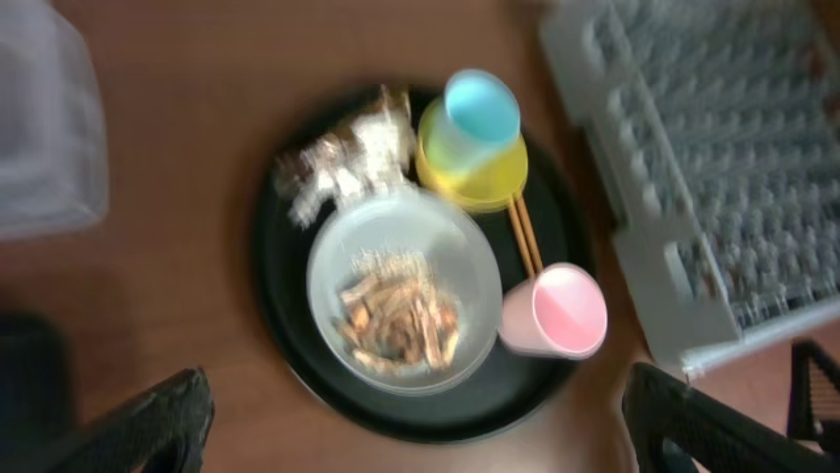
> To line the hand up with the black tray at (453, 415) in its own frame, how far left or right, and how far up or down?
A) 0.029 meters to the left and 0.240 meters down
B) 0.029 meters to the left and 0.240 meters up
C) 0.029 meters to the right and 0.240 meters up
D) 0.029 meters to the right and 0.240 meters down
D
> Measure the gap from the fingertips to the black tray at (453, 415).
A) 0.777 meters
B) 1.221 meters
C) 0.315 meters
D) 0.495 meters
C
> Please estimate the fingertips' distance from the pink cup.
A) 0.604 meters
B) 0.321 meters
B
